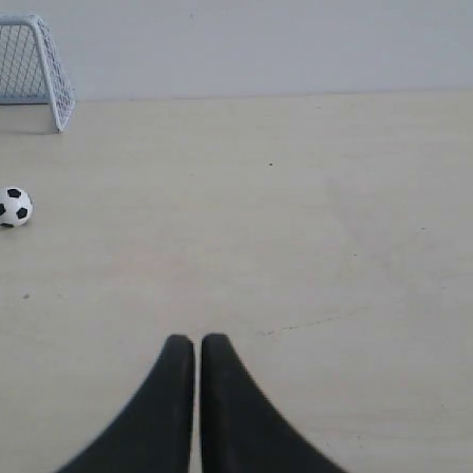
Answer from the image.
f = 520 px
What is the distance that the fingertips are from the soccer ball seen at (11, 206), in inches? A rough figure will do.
14in.
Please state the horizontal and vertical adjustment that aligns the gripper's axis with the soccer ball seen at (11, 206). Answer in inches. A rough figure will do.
6in to the left, then 2in down.
